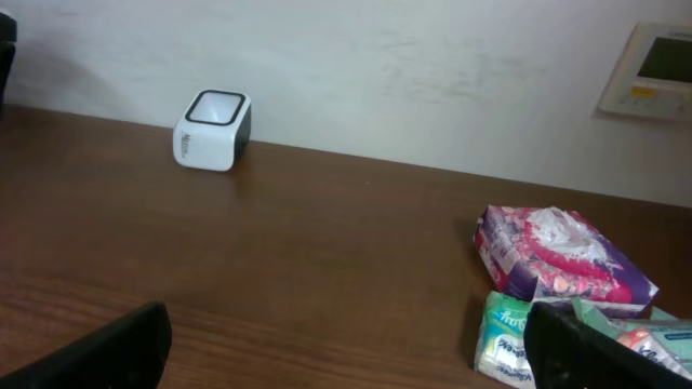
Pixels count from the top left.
distance camera to the point at (141, 28)	22.4 inches.
the point at (398, 77) camera depth	21.8 inches.
viewer distance to the point at (239, 208)	17.4 inches.
